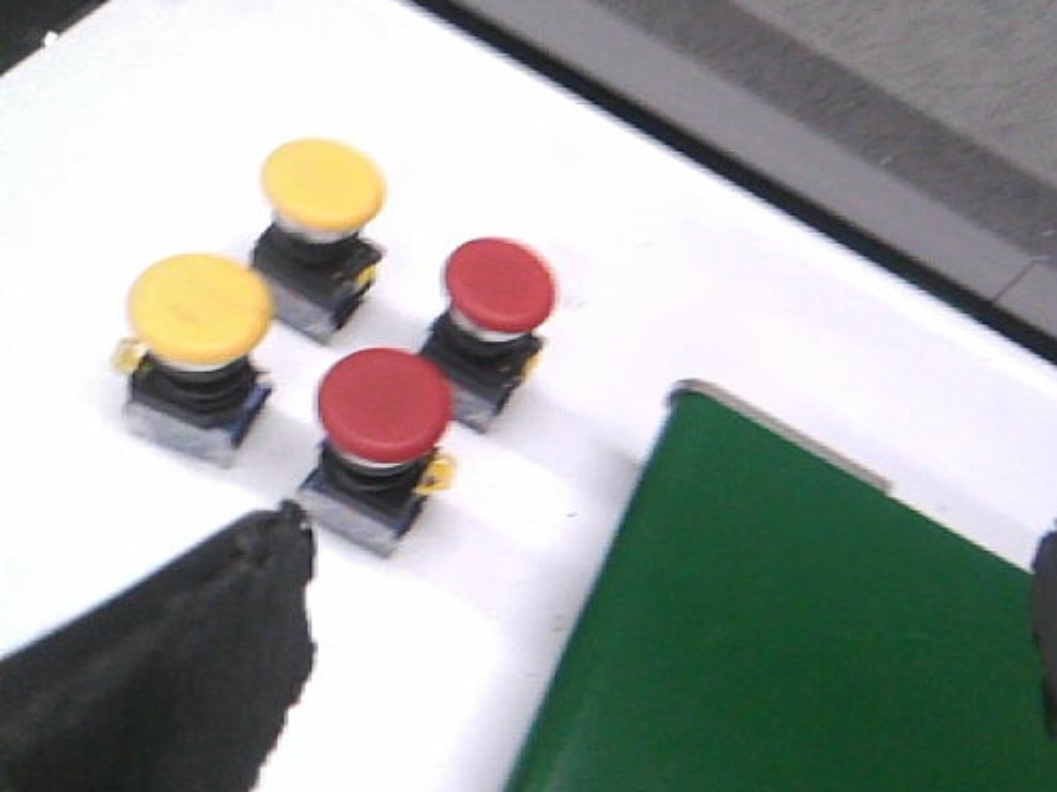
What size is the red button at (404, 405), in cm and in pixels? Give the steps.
Real size ≈ 3.7 cm
Edge pixels: (319, 405), (451, 405)
Apparent size = 451 - 319 = 132 px
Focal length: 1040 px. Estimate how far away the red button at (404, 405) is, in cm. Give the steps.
Distance from the camera = focal length * real size / apparent size = 1040 * 3.7 / 132 = 29.2 cm
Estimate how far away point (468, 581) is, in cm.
35.9
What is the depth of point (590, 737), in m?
0.279
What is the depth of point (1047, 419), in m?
0.508
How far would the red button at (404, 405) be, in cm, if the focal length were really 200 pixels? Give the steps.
Distance from the camera = focal length * real size / apparent size = 200 * 3.7 / 132 = 5.6 cm
